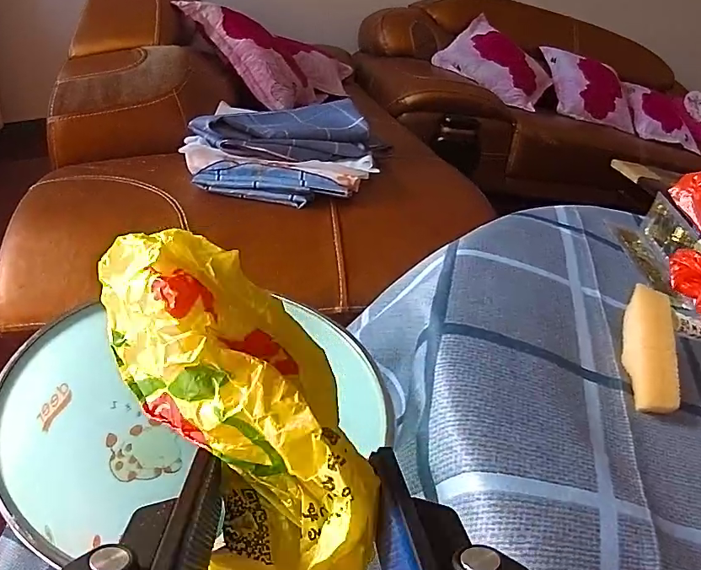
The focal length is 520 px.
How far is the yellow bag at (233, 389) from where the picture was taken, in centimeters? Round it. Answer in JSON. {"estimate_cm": 10}
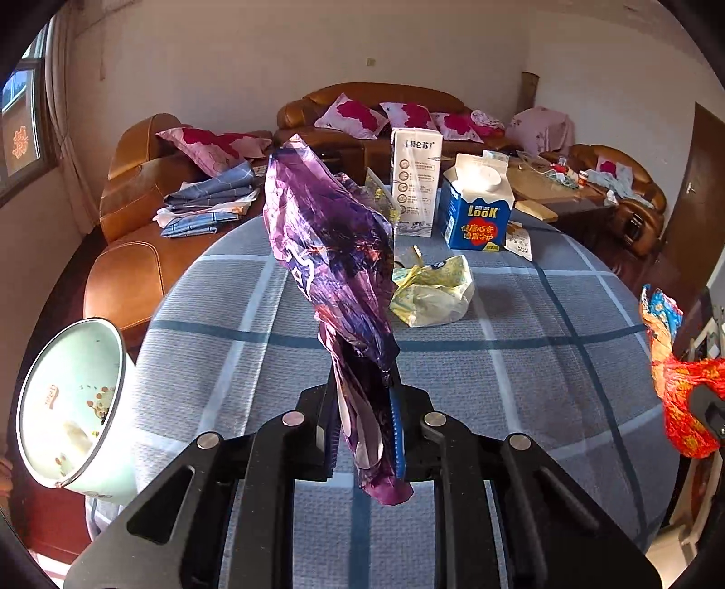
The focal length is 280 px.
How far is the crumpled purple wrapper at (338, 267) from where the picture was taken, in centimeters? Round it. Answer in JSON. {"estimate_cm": 10}
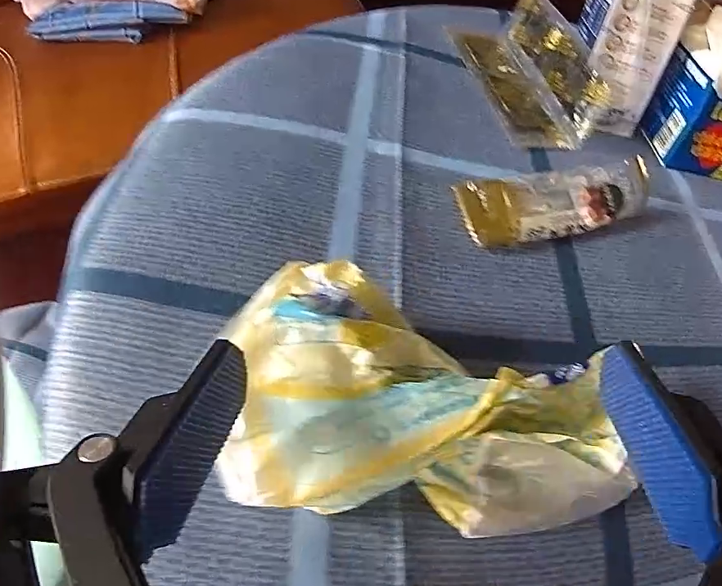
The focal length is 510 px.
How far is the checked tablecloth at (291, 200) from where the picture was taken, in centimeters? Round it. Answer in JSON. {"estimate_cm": 21}
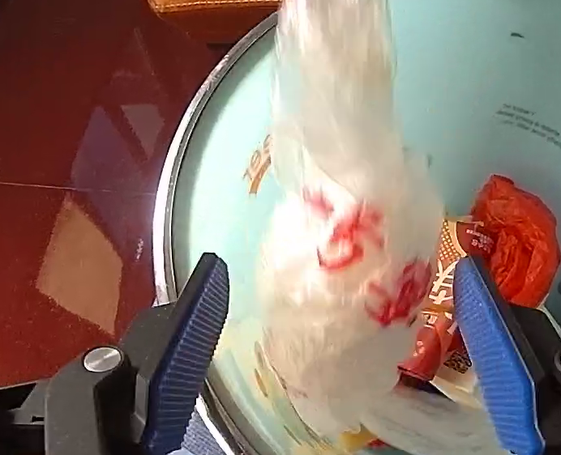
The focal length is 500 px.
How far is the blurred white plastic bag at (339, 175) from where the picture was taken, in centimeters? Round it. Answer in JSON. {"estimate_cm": 12}
